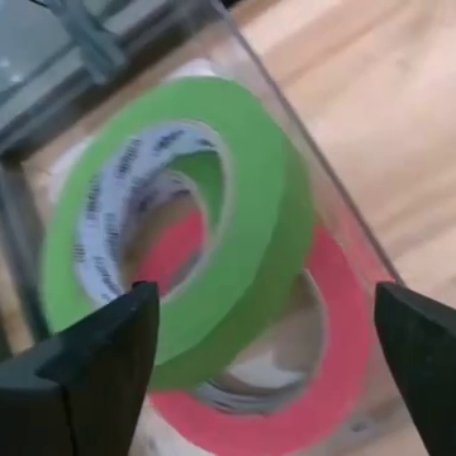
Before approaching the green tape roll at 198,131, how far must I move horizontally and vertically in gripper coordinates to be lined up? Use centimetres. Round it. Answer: 2 cm to the left, 4 cm up
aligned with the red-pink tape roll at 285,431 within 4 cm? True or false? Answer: false
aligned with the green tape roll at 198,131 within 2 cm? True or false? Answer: false
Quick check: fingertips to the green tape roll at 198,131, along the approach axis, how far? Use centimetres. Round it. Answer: about 7 cm
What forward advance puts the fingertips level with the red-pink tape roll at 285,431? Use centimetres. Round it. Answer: about 4 cm
